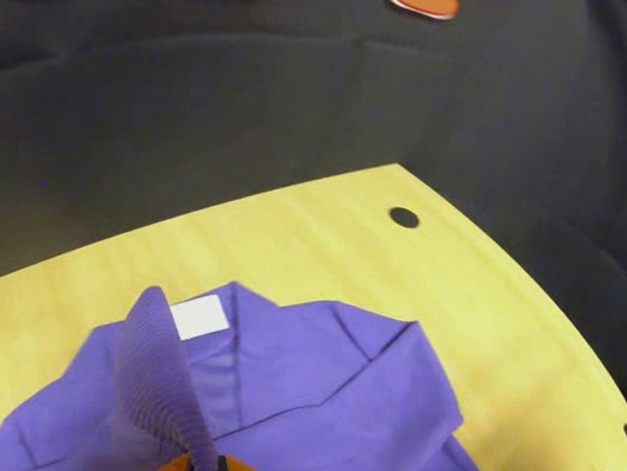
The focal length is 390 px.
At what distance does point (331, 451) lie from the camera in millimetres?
325

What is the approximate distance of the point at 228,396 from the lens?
361 mm

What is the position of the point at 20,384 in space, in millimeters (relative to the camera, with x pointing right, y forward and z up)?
(-344, 319, -192)

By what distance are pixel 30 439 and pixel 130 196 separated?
365mm

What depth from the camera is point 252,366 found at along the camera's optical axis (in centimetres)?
39.6

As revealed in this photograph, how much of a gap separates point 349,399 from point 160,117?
407mm

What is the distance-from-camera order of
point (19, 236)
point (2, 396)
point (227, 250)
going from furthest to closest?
point (227, 250)
point (19, 236)
point (2, 396)

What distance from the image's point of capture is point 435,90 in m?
0.61

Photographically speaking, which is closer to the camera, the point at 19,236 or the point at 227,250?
the point at 19,236

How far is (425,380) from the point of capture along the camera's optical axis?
1.325 ft

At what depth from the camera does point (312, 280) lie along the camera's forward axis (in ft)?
1.74

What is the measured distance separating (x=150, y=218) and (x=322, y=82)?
1.085ft

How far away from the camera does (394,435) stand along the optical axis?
13.71 inches

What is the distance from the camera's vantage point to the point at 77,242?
1.514ft

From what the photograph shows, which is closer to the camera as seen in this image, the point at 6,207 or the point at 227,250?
the point at 6,207

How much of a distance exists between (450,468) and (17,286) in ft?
2.07

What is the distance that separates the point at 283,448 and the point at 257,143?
43.0 centimetres

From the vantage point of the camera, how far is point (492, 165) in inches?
32.18

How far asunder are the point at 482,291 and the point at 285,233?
1.099 ft

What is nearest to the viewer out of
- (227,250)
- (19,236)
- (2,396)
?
(2,396)

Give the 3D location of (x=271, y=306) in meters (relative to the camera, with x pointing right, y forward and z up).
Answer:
(-0.053, 0.472, -0.101)

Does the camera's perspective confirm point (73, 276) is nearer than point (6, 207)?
No

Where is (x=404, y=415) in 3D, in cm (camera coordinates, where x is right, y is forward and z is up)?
(11.2, 36.8, -21.2)
